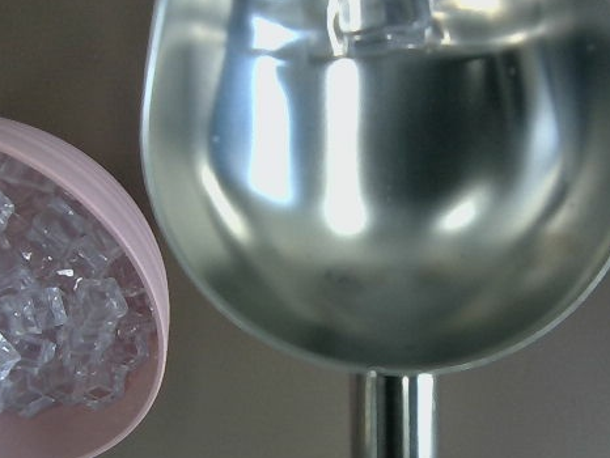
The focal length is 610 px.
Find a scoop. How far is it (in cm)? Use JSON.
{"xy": [394, 143], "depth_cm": 11.8}
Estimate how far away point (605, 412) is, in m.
0.435
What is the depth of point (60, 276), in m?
0.325
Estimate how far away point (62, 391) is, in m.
0.350
